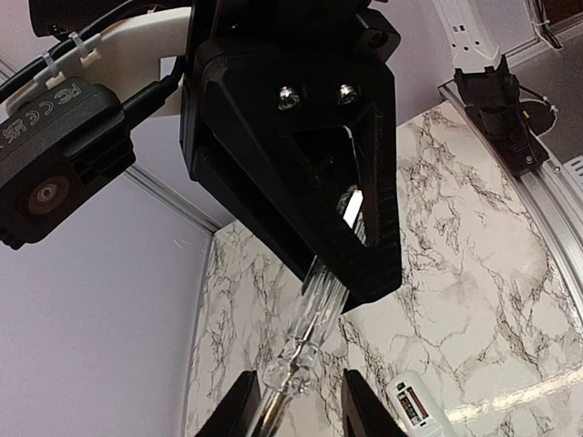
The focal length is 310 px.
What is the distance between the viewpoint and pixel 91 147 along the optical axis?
0.071 metres

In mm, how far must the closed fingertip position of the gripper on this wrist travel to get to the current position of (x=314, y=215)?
57

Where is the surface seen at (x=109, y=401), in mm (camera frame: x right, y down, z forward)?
(-368, 348, 459)

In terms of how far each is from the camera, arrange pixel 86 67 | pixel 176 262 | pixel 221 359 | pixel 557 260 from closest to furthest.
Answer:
pixel 86 67, pixel 557 260, pixel 221 359, pixel 176 262

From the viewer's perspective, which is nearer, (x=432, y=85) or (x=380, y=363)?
(x=380, y=363)

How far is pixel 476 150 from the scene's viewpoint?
44.7cm

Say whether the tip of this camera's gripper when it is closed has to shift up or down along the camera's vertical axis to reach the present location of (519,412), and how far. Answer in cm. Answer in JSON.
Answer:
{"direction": "down", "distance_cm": 14.9}

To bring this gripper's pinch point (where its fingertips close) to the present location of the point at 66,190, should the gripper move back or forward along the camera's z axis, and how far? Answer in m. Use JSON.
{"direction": "back", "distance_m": 0.017}

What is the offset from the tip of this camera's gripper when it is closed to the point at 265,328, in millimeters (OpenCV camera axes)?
(-59, 137, 452)

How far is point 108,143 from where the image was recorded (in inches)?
2.96

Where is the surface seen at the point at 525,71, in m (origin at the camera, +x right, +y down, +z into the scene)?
(0.454, -0.306, 0.443)

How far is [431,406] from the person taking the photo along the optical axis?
0.288 meters

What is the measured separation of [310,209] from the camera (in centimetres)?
8.2

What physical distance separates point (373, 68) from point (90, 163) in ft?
0.319

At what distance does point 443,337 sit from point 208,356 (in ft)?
1.569

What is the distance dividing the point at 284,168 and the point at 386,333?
375mm

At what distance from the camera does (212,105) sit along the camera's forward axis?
8.0 centimetres

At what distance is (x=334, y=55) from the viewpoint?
3.59 inches

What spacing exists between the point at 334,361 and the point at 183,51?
16.91 inches

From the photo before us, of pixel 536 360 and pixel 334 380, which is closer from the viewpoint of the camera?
pixel 536 360

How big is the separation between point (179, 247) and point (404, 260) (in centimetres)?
59.6

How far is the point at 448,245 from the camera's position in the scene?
402mm

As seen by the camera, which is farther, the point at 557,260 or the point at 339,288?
the point at 557,260

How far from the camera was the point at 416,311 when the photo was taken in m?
0.382

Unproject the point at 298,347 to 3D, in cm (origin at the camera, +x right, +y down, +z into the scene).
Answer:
(0.0, 3.5, 8.3)

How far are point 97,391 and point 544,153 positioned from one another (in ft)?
2.874

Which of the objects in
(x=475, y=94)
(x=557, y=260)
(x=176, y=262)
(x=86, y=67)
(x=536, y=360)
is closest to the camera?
(x=86, y=67)
